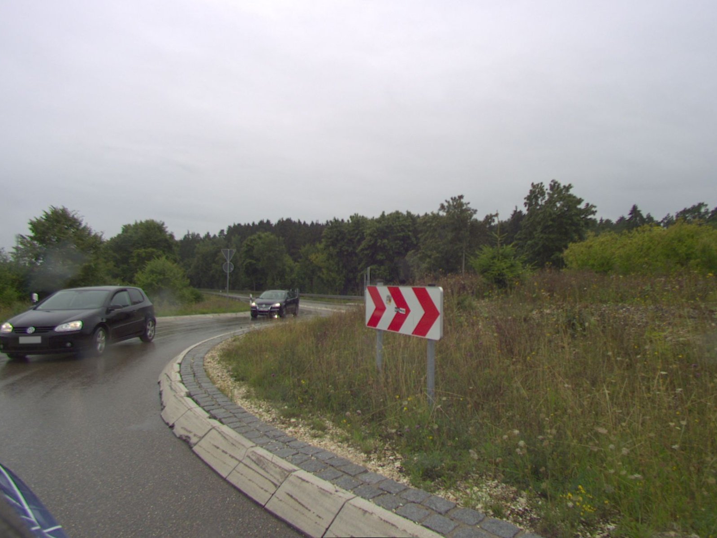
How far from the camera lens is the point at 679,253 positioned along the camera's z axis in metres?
10.5

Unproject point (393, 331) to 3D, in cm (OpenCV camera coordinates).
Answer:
(62, 105, 774)

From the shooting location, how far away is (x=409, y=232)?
202 ft

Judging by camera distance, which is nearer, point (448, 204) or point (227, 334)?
point (227, 334)

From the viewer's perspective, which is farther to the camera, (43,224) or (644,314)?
(43,224)

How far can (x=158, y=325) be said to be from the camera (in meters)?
12.6

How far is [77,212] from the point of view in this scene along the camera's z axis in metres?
23.9

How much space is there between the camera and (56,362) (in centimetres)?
890

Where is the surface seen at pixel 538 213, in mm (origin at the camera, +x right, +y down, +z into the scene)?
(17114, -5158, 41907)

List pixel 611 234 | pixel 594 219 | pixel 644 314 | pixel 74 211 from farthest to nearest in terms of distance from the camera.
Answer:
pixel 594 219, pixel 74 211, pixel 611 234, pixel 644 314

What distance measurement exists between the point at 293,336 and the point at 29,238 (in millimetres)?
20123

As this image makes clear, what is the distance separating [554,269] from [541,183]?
37147 millimetres

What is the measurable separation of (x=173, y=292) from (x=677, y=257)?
32633 millimetres

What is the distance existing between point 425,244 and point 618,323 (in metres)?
55.7

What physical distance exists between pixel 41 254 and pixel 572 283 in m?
23.9

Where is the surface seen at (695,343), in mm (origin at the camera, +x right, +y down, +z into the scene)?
(3767, 802, 4890)

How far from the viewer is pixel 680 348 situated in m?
5.04

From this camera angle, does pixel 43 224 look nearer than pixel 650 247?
No

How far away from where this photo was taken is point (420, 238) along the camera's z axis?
6133 centimetres

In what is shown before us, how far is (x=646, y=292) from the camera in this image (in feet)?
23.5

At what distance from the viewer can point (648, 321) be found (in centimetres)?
591

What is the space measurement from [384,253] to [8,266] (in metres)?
41.5

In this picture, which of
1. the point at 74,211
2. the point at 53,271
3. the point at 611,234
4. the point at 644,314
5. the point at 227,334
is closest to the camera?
the point at 644,314
